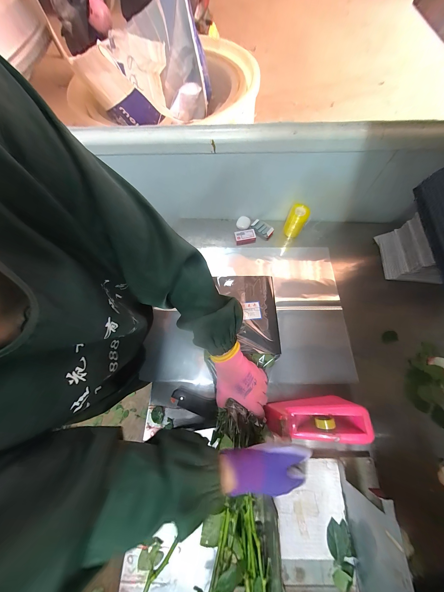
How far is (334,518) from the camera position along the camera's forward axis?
1.365 feet

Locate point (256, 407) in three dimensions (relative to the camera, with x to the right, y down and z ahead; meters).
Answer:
(0.070, 0.225, 0.413)

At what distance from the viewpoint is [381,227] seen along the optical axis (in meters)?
0.669

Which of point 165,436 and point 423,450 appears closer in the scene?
point 165,436

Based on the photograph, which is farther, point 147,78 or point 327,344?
point 147,78

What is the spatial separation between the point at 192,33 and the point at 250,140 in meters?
0.606

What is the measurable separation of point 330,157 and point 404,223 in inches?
13.73

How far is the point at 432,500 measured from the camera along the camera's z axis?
1.477 feet

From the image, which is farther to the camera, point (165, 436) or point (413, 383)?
point (413, 383)

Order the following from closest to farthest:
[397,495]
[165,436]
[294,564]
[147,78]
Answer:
[165,436] → [294,564] → [397,495] → [147,78]

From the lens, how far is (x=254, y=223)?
70.4 centimetres

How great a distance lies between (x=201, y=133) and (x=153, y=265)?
1.198 ft

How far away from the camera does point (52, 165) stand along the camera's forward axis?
16.1cm

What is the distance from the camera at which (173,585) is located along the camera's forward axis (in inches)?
16.17

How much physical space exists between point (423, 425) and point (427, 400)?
0.209 ft

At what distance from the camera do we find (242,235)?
0.666m

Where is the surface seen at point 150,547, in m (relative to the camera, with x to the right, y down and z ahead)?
(-0.146, 0.517, 0.433)

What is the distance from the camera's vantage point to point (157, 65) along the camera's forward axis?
0.610m

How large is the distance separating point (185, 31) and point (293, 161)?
68.6cm

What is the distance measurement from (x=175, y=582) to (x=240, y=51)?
1526 millimetres

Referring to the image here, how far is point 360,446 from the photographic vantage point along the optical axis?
1.603ft

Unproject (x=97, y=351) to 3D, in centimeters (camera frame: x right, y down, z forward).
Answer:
(-18.3, 8.2, 30.5)

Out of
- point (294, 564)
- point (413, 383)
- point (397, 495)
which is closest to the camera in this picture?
point (294, 564)
